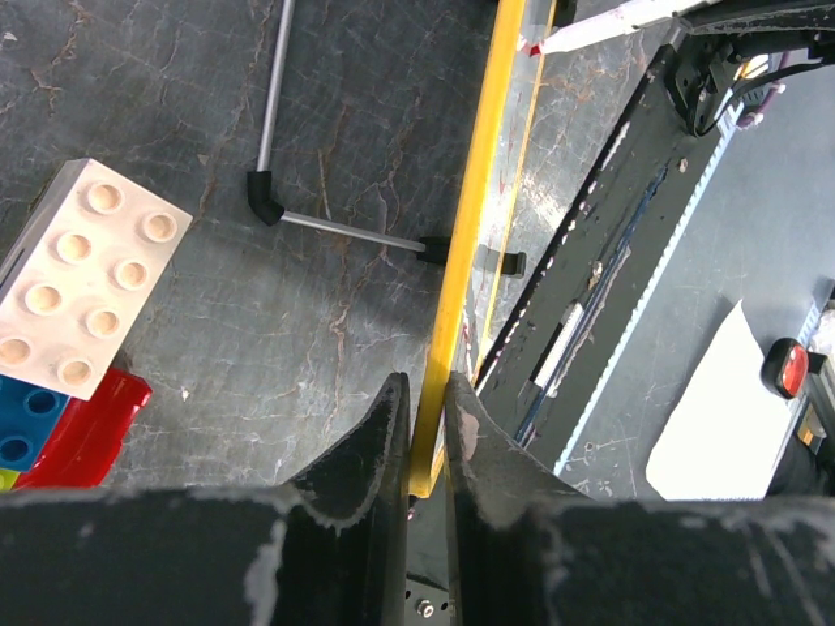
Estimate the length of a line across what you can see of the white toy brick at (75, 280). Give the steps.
Physical span ≈ 6.2 cm
Opposite edges: (19, 379), (131, 183)
Span in pixels = √((131 − 19)² + (379 − 183)²) = 226 px
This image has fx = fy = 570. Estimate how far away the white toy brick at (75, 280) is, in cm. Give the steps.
Distance from the camera = focal length × physical span / span in pixels = 570 × 6.2 / 226 = 15.6 cm
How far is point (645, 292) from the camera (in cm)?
47.6
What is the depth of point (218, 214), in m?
0.252
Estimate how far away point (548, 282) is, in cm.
40.1
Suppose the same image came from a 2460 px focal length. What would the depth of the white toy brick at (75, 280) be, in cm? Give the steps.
Distance from the camera = focal length × physical span / span in pixels = 2460 × 6.2 / 226 = 67.5 cm
